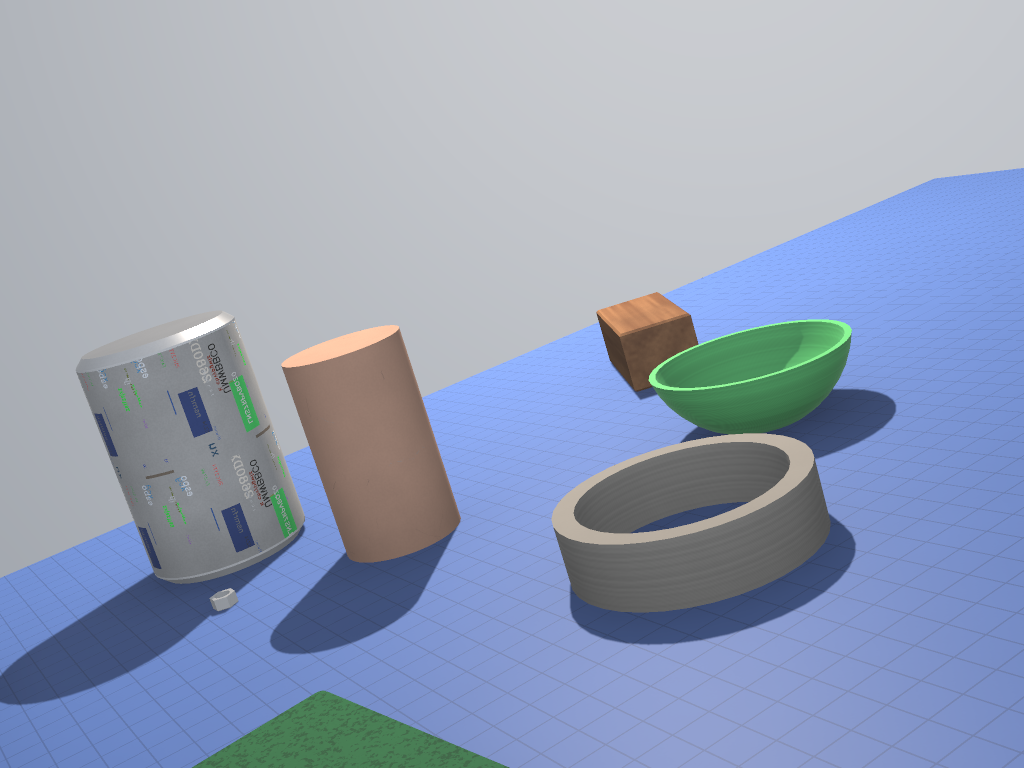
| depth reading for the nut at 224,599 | 50.9 centimetres |
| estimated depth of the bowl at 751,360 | 57.4 centimetres |
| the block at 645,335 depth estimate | 64.1 centimetres |
